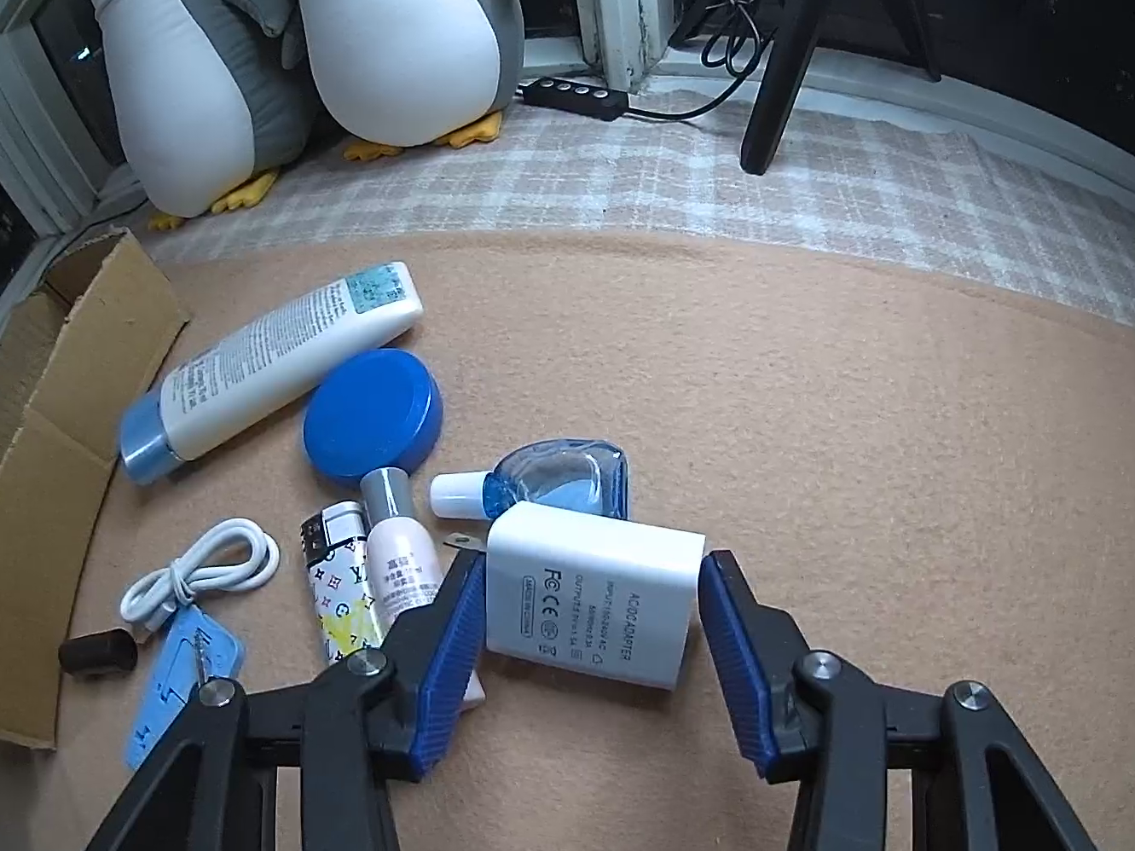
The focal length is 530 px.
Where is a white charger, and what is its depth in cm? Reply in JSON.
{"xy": [587, 594], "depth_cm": 10.9}
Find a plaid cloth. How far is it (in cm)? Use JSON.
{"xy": [848, 187], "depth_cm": 21.6}
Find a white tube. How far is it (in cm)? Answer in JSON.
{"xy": [280, 356], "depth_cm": 16.5}
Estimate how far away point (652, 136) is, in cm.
24.9
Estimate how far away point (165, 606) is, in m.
0.131
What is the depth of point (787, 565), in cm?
13.5
